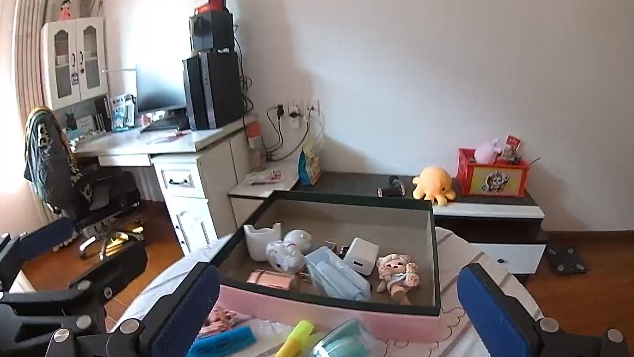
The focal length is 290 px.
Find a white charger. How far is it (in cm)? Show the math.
Pixel: (360, 257)
Endpoints: (347, 250), (375, 262)
Apparent size = √((375 − 347)² + (262 − 250)²) = 30 px
Real size ≈ 4.1 cm
Depth = focal length × real size / apparent size = 290 × 4.1 / 30 = 39.6 cm
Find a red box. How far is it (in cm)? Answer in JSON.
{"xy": [504, 179], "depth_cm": 117.3}
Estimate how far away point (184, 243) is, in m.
1.32
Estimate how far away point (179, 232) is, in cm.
129.7
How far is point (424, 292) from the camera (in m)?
0.30
